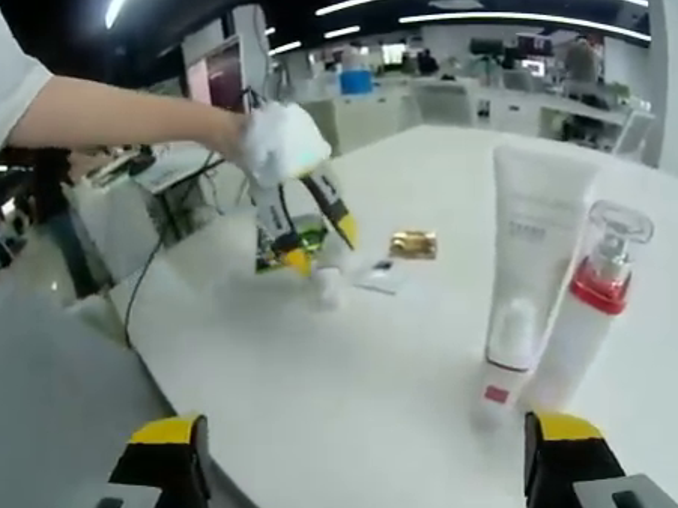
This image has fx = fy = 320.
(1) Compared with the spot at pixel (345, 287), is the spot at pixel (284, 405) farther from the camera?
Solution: no
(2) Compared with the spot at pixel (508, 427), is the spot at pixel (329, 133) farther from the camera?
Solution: yes
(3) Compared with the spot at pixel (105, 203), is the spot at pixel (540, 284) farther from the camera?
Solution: no
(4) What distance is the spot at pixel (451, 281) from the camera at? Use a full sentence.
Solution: The distance between the lens and the spot at pixel (451, 281) is 35.4 centimeters.
